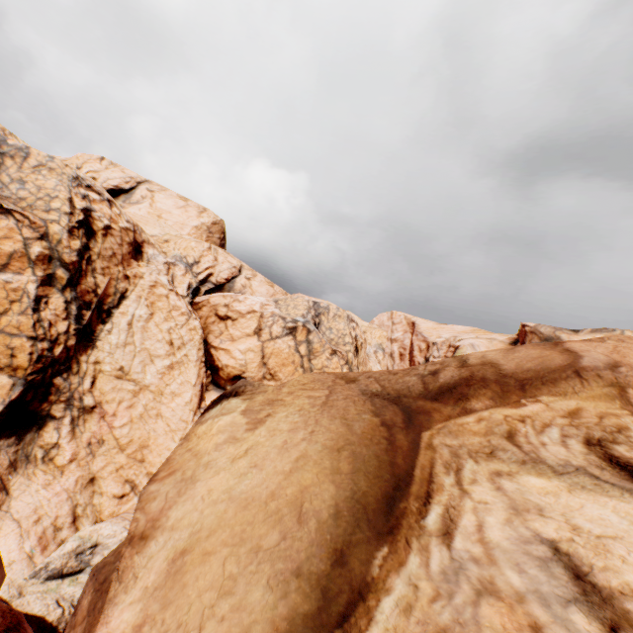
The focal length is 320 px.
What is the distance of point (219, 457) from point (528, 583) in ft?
9.10

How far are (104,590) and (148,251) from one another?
2814 cm

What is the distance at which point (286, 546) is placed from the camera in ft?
7.95

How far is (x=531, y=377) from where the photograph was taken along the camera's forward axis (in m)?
5.43

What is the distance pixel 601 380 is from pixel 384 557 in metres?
5.07

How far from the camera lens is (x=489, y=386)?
5371mm

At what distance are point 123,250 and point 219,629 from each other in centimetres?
2761

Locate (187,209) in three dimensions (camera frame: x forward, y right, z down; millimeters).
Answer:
(62188, -25361, -21085)

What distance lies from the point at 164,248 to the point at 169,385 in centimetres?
1407

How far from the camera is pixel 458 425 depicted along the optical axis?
462cm

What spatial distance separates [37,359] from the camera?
1766cm

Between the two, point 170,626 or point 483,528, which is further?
point 483,528

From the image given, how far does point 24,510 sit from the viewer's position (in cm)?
1606

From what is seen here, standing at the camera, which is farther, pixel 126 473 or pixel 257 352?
pixel 257 352

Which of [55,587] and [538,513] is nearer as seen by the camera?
[538,513]

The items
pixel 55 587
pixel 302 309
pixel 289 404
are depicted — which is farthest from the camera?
pixel 302 309

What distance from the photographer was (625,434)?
4188mm

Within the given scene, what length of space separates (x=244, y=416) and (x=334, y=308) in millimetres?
35558

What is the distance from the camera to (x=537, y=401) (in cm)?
496

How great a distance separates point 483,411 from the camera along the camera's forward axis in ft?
16.2

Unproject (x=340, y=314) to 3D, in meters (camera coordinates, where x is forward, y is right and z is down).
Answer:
(39.34, 3.01, -0.31)

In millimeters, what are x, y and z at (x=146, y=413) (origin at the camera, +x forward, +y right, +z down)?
(23562, -12628, 7253)

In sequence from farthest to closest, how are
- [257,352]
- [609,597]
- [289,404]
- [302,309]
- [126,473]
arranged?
[302,309]
[257,352]
[126,473]
[289,404]
[609,597]
